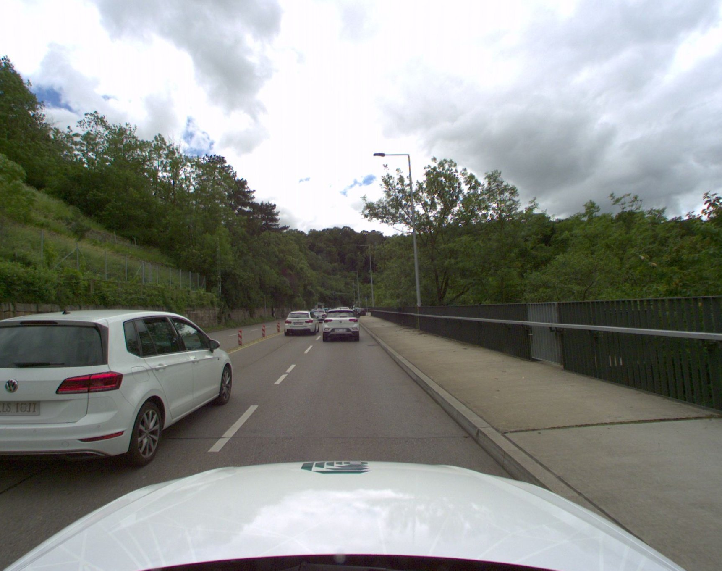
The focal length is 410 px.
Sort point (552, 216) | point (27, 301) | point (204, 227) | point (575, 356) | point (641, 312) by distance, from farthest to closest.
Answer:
point (204, 227)
point (552, 216)
point (27, 301)
point (575, 356)
point (641, 312)

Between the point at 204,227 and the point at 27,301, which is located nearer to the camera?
the point at 27,301

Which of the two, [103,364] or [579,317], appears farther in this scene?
[579,317]

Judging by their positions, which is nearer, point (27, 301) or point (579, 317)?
point (579, 317)

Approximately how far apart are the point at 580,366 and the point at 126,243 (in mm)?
42131

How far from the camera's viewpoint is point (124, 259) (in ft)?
89.6

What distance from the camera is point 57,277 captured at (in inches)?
616

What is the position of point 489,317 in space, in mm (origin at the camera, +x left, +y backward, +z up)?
(-3618, -12046, -929)

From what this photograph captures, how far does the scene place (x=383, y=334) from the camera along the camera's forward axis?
21.2 metres

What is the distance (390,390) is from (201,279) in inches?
1510

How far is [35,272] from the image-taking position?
1461 centimetres

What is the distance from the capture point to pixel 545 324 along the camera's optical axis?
8.47 m

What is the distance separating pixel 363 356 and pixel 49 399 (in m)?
11.1

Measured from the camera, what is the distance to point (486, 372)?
27.6 feet

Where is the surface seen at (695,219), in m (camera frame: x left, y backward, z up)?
(-5.98, -7.96, 1.15)

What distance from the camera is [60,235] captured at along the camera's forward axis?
26.7 metres

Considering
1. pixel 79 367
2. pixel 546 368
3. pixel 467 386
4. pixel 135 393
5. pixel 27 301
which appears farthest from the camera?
pixel 27 301

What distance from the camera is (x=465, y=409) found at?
223 inches

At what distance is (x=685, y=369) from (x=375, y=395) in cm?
435

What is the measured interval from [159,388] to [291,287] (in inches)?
2561

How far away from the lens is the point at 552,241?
2116 cm

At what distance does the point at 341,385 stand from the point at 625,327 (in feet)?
16.3

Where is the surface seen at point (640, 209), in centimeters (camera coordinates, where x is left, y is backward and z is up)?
(-1293, -2042, 343)
